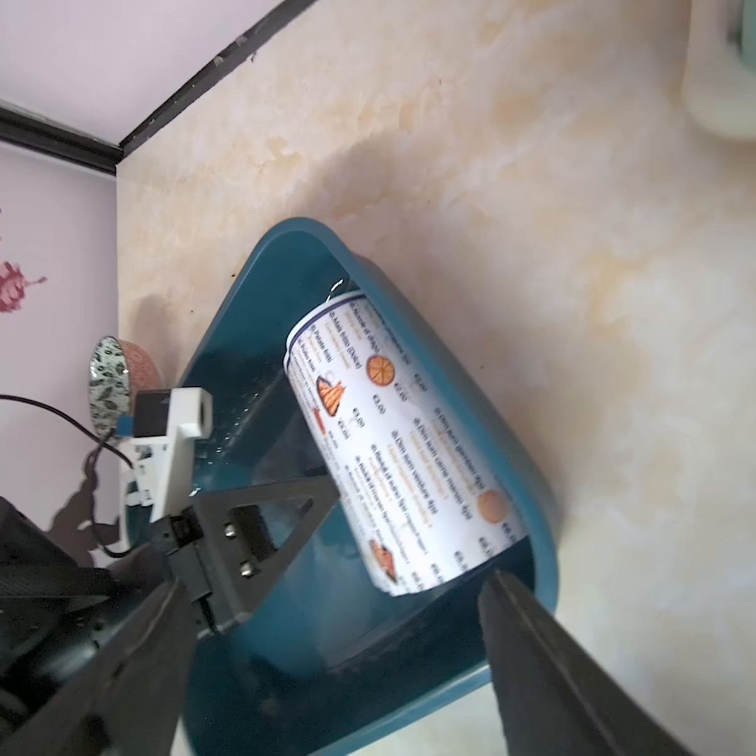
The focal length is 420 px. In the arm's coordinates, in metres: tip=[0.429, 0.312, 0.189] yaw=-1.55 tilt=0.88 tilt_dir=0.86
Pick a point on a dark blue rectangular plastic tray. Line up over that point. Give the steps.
Dark blue rectangular plastic tray: at (346, 659)
Going straight down, the gripper lands at: (556, 490)
Gap right in the image ≈ -0.147 m
Gap up in the image ≈ -0.135 m
Image right, in the arm's axes = (cos(yaw), sin(yaw)) = (cos(-1.55), sin(-1.55)) = (0.021, -1.000)
Image up, in the arm's axes = (-sin(yaw), cos(yaw)) = (1.000, 0.021)
Move = gap right · image right + gap up · image up = -0.147 · (0.021, -1.000) + (-0.135) · (1.000, 0.021) = (-0.138, 0.144) m
Goal = tip + move = (0.429, 0.312) + (-0.138, 0.144) = (0.291, 0.456) m
Distance to move = √((-0.138)² + 0.144²) = 0.199 m
Lined up already (within 0.02 m)? 0.199 ≥ 0.02, so no
